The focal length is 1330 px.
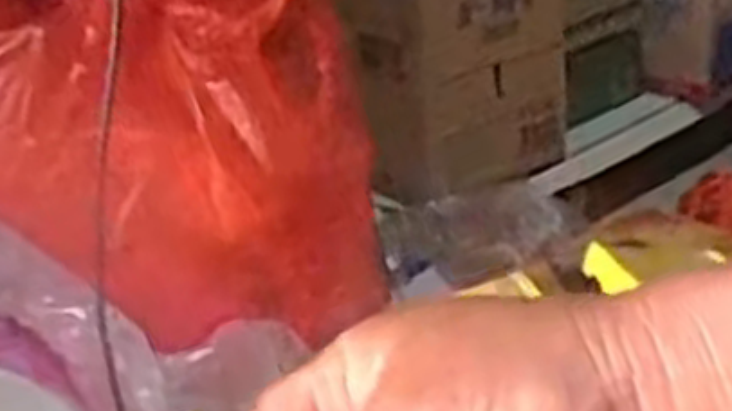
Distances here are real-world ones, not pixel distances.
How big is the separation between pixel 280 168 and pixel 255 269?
80mm

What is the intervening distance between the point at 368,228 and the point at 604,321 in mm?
752

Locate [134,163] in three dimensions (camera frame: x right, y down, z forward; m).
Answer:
(-0.162, -0.029, 0.954)

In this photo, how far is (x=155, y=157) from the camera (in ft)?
3.155

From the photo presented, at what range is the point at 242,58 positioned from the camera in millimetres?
990

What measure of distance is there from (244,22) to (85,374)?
11.29 inches

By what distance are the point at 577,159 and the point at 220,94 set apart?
0.698 m

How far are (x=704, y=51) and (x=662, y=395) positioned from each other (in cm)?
144.3

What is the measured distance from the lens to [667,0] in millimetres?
1643

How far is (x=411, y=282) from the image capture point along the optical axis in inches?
47.26

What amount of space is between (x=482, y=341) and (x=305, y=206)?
0.713 m

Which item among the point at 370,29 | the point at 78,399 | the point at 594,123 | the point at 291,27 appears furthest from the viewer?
the point at 594,123

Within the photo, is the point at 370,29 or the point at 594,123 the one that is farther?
the point at 594,123

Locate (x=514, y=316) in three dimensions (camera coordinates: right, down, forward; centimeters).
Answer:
(3.9, 2.9, 34.6)

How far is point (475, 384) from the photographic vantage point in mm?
326

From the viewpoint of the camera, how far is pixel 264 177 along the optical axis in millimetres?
1017

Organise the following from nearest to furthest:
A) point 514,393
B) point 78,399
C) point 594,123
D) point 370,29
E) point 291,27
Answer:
point 514,393 < point 78,399 < point 291,27 < point 370,29 < point 594,123

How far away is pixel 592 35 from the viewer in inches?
61.56

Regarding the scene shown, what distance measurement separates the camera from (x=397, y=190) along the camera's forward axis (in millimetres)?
1424

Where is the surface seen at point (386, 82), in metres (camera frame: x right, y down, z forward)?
(0.022, -0.125, 1.370)

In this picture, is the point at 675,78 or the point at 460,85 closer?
the point at 460,85

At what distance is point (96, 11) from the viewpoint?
927 millimetres

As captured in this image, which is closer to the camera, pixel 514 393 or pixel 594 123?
pixel 514 393
